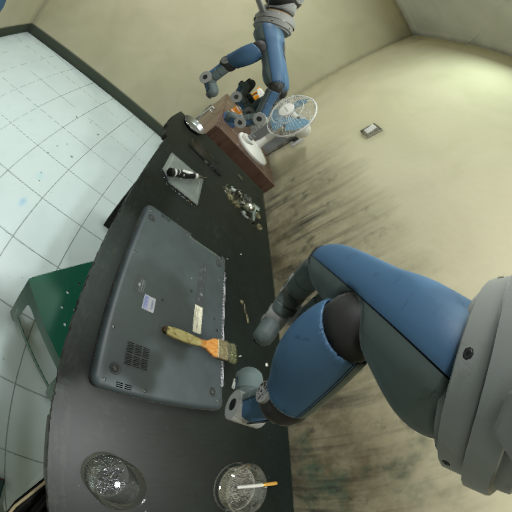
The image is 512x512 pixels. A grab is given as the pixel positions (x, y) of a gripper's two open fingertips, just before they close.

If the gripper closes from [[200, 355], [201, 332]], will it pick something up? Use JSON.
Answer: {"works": true}

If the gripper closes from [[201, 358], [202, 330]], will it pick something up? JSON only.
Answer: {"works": true}

